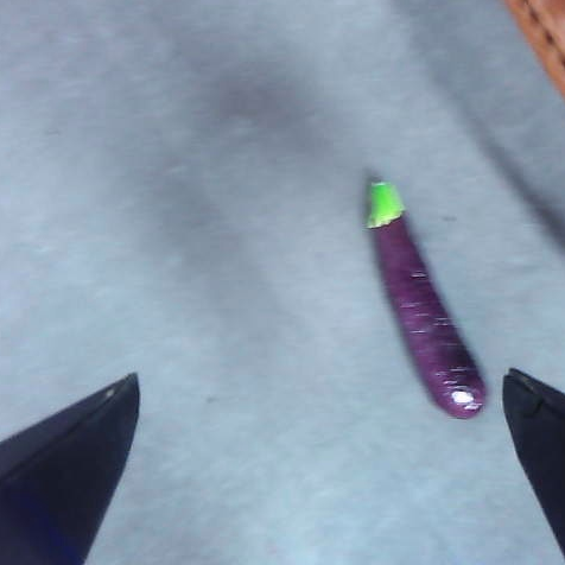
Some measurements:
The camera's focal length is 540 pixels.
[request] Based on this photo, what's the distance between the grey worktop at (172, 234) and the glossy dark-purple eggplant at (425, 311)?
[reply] About 7.8 inches.
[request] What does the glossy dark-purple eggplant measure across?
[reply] About 1.3 inches.
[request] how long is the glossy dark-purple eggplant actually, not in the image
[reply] About 7.0 inches.
